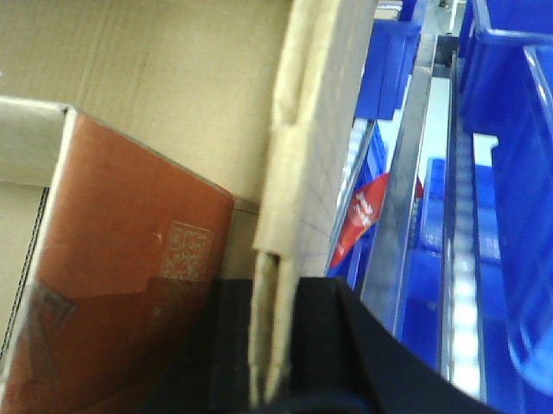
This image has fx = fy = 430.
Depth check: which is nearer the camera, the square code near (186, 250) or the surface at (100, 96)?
square code near (186, 250)
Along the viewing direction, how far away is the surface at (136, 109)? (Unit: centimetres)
29.5
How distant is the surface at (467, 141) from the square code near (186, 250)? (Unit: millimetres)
630
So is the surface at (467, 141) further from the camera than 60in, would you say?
No
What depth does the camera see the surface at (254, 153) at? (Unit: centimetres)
28.1
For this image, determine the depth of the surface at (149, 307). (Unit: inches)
5.2
